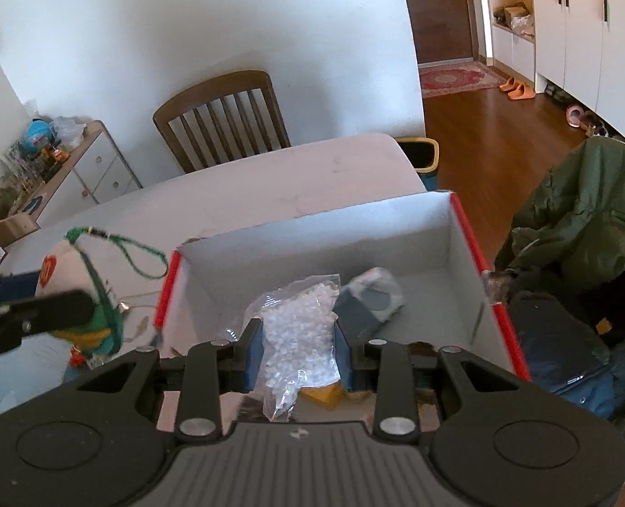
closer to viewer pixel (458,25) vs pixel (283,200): pixel (283,200)
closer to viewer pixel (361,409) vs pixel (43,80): pixel (361,409)
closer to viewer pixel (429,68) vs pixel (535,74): pixel (535,74)
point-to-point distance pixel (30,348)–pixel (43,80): 119.9 centimeters
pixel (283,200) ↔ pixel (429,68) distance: 264.8 centimeters
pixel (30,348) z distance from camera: 43.9 centimeters
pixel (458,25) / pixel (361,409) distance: 308.8 centimeters
